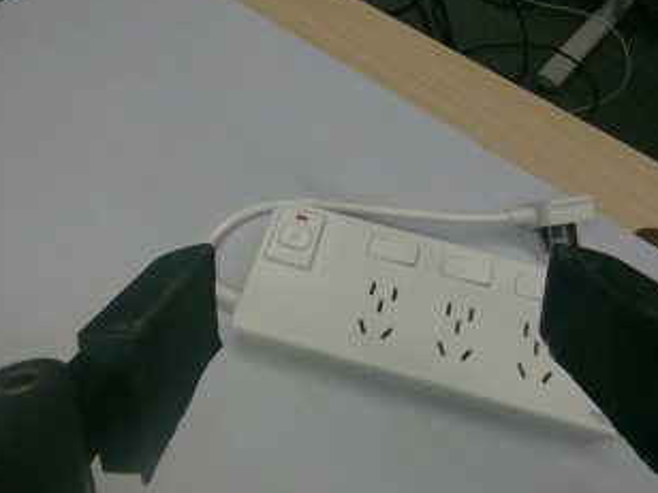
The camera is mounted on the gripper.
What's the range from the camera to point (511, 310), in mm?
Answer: ~260 mm.
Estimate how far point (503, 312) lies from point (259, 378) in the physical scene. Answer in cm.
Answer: ~14.2 cm.
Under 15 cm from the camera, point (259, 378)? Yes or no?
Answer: No.
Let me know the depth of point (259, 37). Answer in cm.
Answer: ~38.7 cm.
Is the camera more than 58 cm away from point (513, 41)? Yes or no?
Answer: Yes.
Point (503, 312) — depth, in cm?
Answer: ~25.9 cm.
